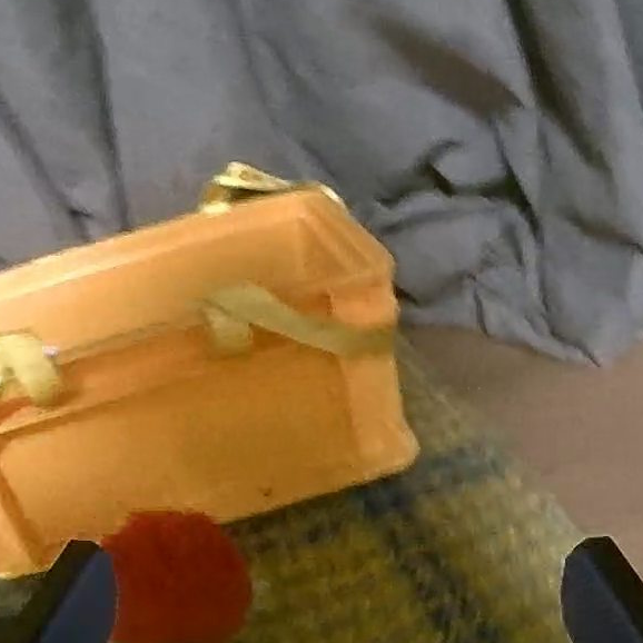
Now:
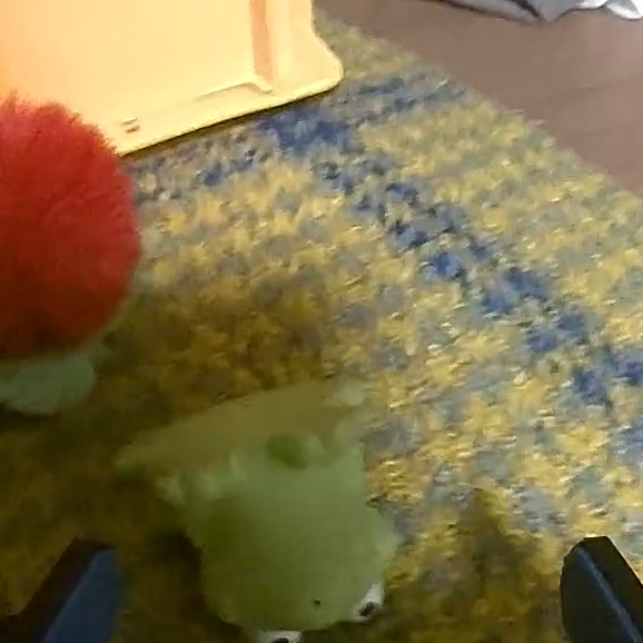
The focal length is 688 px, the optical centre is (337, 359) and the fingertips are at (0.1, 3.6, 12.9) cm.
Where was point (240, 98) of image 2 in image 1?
[342, 474]
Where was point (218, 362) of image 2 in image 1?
out of view
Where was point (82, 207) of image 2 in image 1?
[214, 583]
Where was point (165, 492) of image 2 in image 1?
out of view
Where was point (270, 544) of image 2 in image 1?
out of view
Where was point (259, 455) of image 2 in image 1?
out of view
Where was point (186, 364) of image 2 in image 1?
out of view
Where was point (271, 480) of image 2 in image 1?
out of view
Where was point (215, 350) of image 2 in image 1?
out of view
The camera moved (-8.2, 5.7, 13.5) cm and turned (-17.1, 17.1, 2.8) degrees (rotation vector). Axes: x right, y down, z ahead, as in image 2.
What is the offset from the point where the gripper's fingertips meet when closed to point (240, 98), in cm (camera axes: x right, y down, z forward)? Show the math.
In image 1: (342, 474)
Lens distortion: too large to triangulate
Estimated depth ≈ 26.8 cm
Right of the camera ≈ -4.0 cm
Down from the camera ≈ -10.8 cm
From the fingertips = (right, down, depth) − fingertips = (-4.0, -10.8, 26.8) − (0.1, 3.6, 12.9) = (-4.1, -14.4, 13.9) cm
Would closing now pinch that exact spot? no
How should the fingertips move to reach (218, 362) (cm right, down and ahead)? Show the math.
In image 1: out of view, so can't triangulate
Estimated depth ≈ 19.2 cm
Right of the camera = (x − centre x) × depth / focal length = (218 − 337) × 19.2 / 688 = -3.3 cm
Down from the camera = (y − centre y) × depth / focal length = (362 − 359) × 19.2 / 688 = 0.1 cm
From the fingertips = (right, down, depth) − fingertips = (-3.3, 0.1, 19.2) − (0.1, 3.6, 12.9) = (-3.4, -3.5, 6.3) cm
Would closing now pinch that exact spot? no
